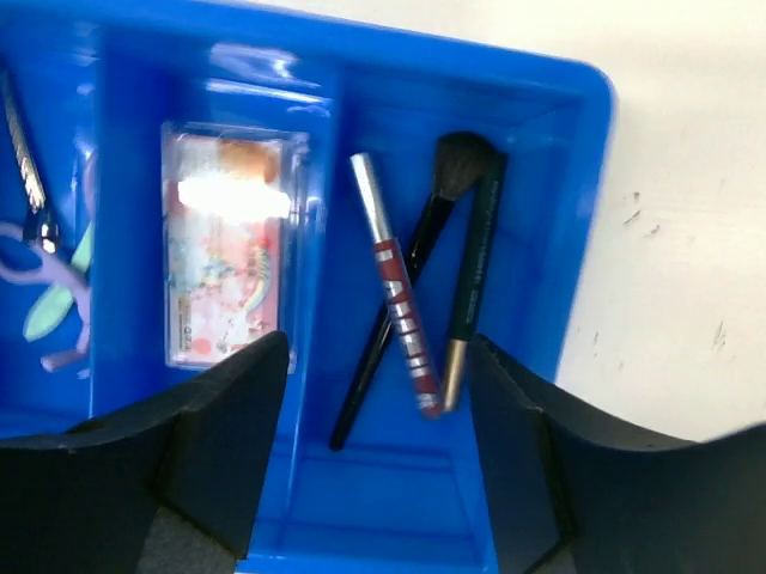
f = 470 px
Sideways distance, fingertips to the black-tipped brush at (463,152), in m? right 0.038 m
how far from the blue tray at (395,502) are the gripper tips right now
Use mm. roughly 111 mm
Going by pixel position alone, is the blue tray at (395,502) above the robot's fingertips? no
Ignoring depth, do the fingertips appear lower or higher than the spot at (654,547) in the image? higher
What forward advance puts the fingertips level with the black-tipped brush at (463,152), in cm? roughly 10.7 cm
